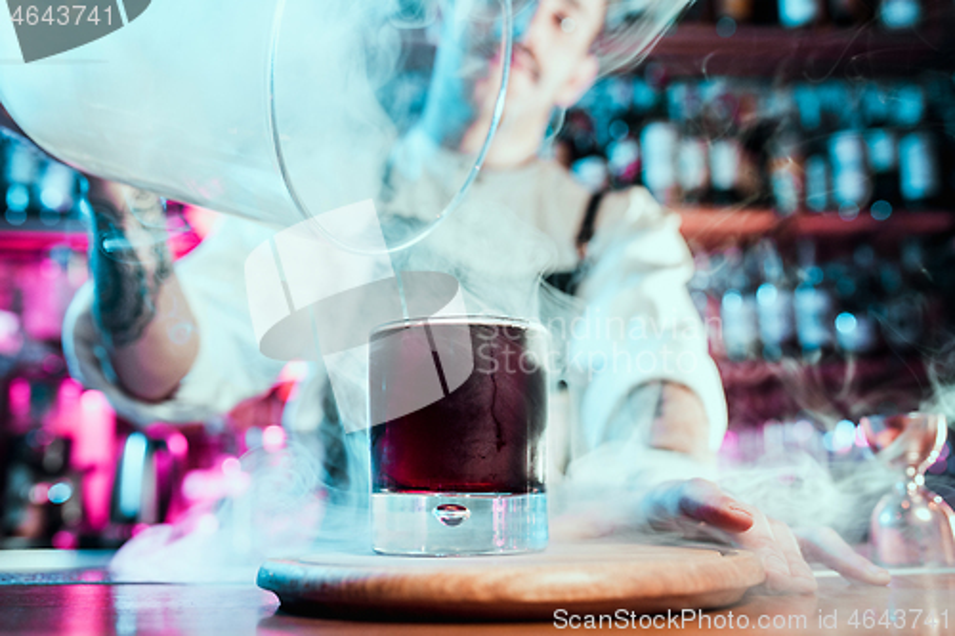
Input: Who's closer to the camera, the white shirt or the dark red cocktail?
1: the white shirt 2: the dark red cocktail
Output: 2: the dark red cocktail
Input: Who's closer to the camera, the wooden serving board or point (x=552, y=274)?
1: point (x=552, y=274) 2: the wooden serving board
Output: 2: the wooden serving board
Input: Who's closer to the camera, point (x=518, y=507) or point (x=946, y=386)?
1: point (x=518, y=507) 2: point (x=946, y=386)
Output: 1: point (x=518, y=507)
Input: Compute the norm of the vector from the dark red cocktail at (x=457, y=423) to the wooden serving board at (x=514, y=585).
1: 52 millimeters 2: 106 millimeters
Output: 2: 106 millimeters
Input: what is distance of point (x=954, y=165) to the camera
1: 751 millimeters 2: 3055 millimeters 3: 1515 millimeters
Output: 3: 1515 millimeters
